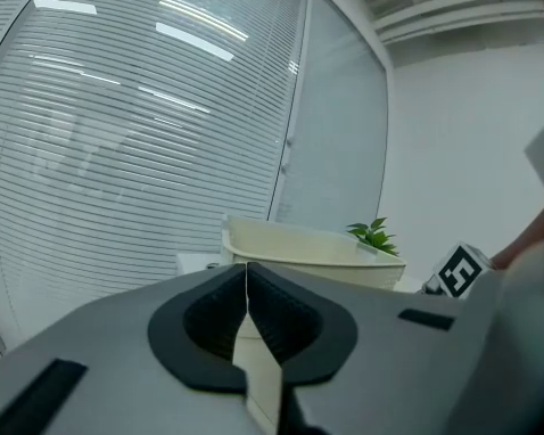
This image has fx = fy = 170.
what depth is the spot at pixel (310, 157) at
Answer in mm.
699 millimeters, roughly.
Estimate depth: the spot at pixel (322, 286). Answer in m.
The camera is 0.085 meters from the spot at pixel (322, 286).
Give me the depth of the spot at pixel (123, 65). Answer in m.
It's roughly 0.234 meters from the lens.
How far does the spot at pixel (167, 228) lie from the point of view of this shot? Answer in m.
Looks like 0.436 meters.
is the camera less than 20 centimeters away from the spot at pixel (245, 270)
yep
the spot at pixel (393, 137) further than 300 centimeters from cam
nope
